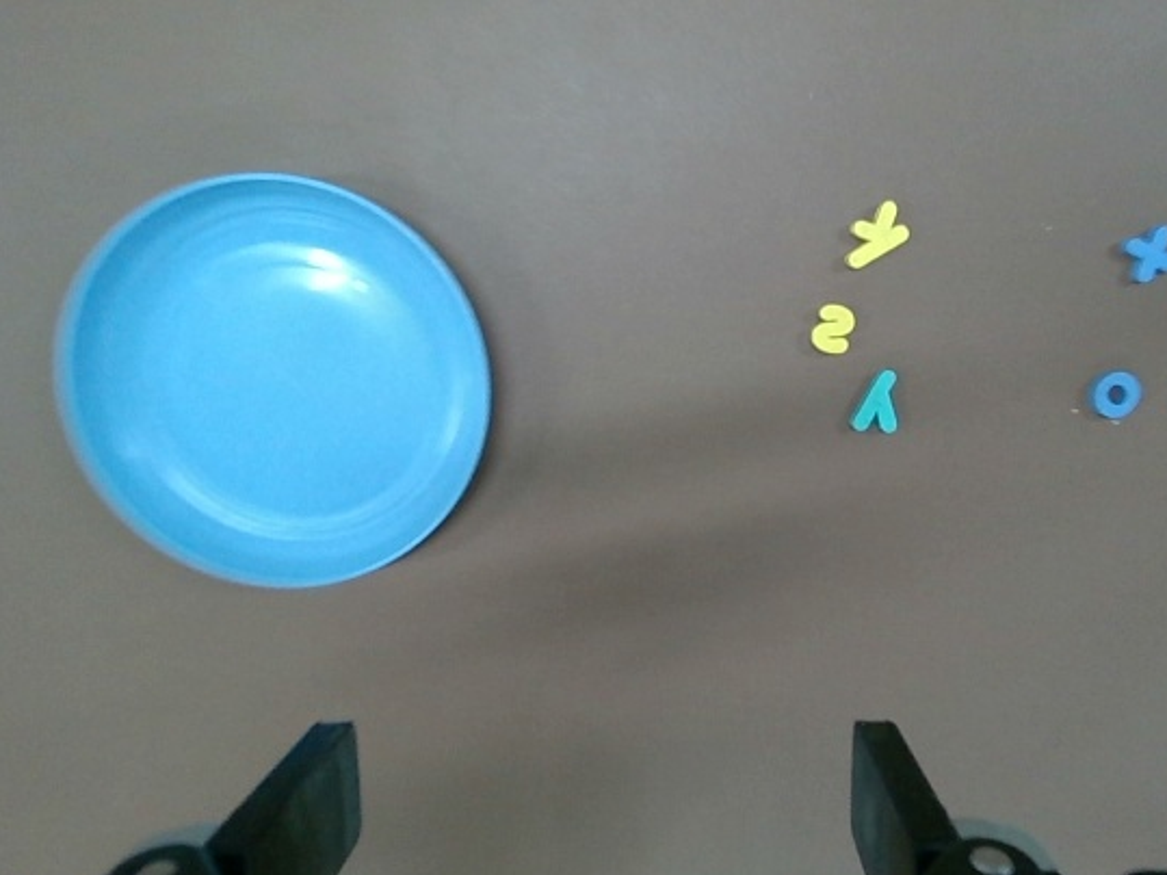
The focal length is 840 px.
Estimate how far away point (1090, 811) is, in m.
0.499
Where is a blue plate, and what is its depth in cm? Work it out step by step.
Pixel: (276, 369)
Opposite edges: (118, 225), (427, 535)
Apparent span = √((427 − 118)² + (535 − 225)²) = 438 px
Physical span ≈ 19.9 cm
Depth = focal length × physical span / apparent span = 840 × 19.9 / 438 = 38.2 cm
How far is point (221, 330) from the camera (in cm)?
40.6
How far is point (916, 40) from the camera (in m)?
0.410
